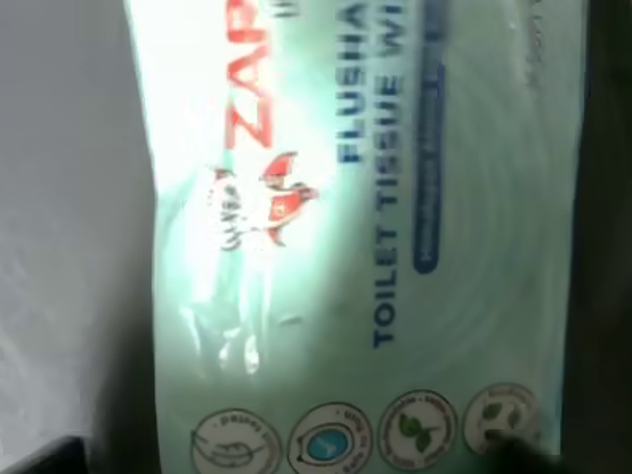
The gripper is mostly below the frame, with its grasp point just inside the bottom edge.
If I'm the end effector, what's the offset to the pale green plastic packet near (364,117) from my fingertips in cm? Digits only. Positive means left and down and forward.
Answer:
(-1.2, -6.0, 0.9)
